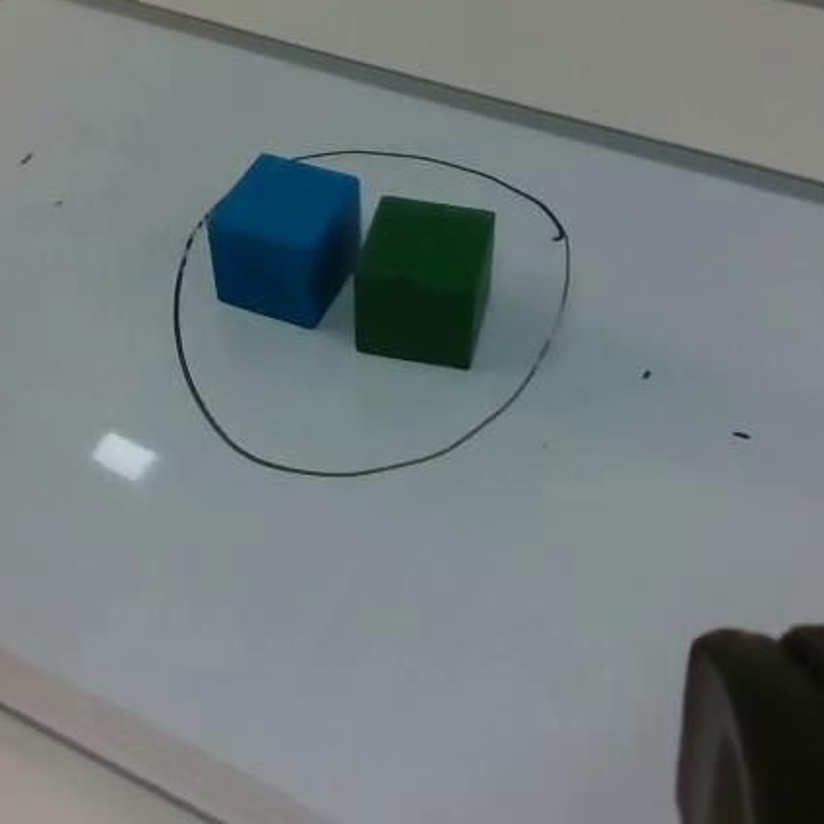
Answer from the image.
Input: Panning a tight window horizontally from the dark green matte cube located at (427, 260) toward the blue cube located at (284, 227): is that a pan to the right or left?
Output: Left
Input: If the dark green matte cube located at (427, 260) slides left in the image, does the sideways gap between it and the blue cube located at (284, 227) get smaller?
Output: Yes
